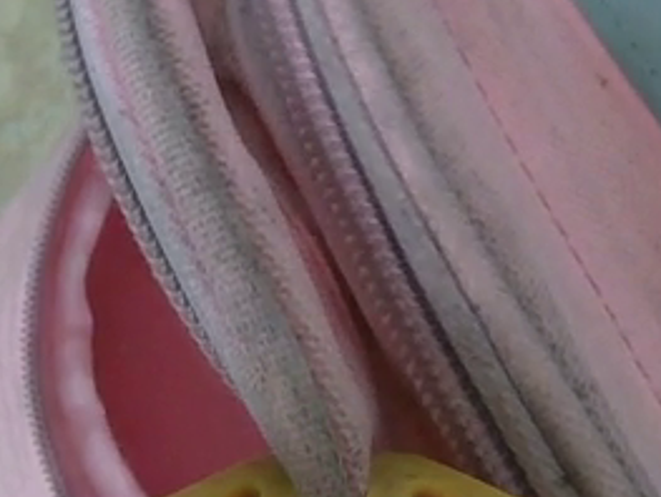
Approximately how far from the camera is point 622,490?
96 millimetres

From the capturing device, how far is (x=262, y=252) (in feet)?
0.274

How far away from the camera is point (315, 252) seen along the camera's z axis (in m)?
0.092

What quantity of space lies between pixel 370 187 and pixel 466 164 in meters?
0.013

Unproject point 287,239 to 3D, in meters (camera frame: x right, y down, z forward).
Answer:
(-0.004, -0.001, 0.087)

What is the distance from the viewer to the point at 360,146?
9.4 cm

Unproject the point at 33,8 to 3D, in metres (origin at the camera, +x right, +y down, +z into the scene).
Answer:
(-0.100, -0.081, 0.325)

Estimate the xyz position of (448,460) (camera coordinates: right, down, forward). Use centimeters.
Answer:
(1.2, 2.1, 9.9)

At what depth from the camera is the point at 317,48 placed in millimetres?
94

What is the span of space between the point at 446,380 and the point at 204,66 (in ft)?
0.122

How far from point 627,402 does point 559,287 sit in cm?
1.3

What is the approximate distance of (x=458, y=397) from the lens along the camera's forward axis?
0.095 metres

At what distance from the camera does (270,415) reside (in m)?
0.083

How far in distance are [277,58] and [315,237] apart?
0.018m

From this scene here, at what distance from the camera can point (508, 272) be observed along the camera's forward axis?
9.7 cm

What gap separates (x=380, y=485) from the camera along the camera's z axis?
0.085m
